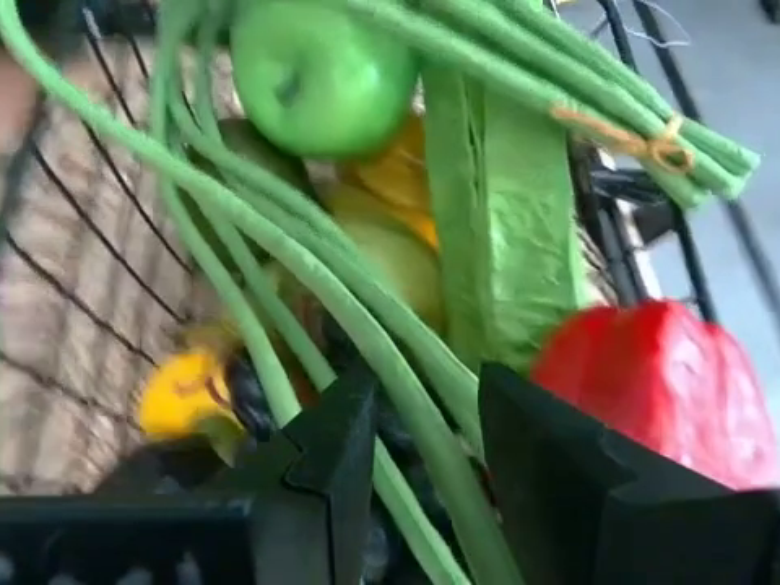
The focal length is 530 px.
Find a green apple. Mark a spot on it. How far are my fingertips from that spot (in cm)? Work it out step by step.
Where the fingertips would meet: pixel (436, 381), depth ≈ 10.9 cm
Green apple: pixel (325, 73), depth ≈ 19.3 cm
Ahead = object depth - fingertip depth = 19.3 - 10.9 = 8.4 cm
Right of the fingertips ≈ -3.2 cm
Down from the fingertips ≈ -9.8 cm
Straight-line distance = √(ahead² + right² + down²) = √(8.4² + (-3.2)² + (-9.8)²) = 13.3 cm
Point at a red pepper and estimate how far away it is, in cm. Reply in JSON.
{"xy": [650, 368], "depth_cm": 13.9}
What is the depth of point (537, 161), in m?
0.186
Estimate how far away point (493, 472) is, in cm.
9.5
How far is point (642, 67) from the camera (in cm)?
192.8
